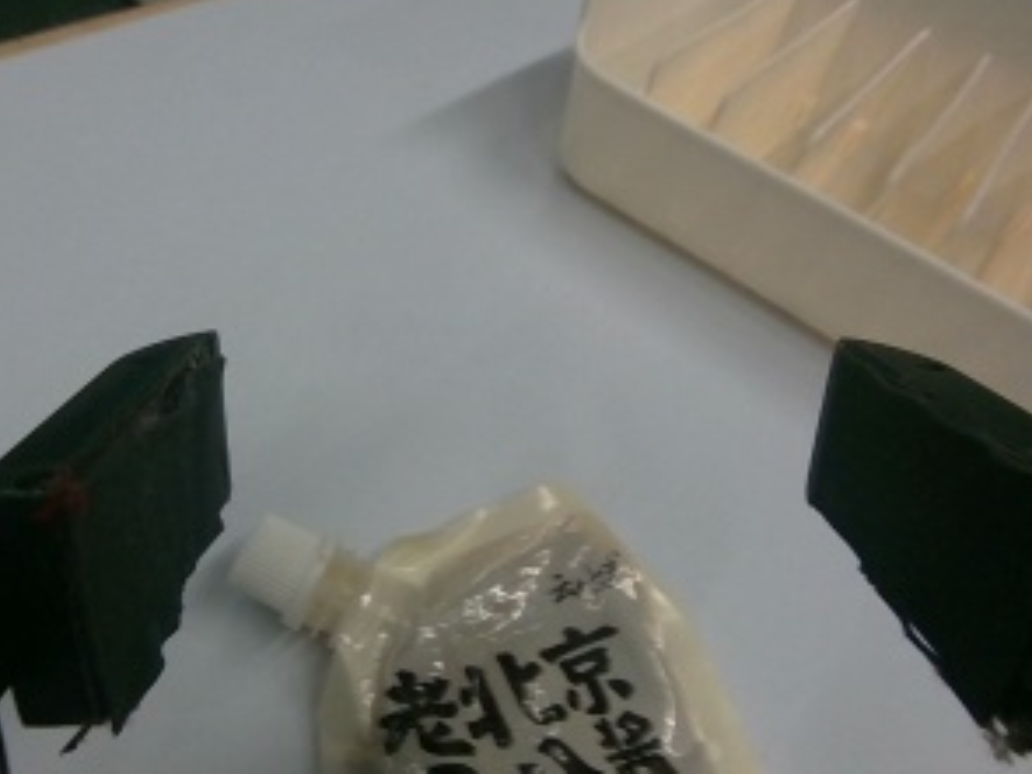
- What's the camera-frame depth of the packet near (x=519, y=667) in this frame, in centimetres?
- It's roughly 16.2 centimetres from the lens.
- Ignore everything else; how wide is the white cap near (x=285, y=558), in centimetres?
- Maybe 1.8 centimetres.
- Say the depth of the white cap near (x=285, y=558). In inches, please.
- 6.3 inches or so.
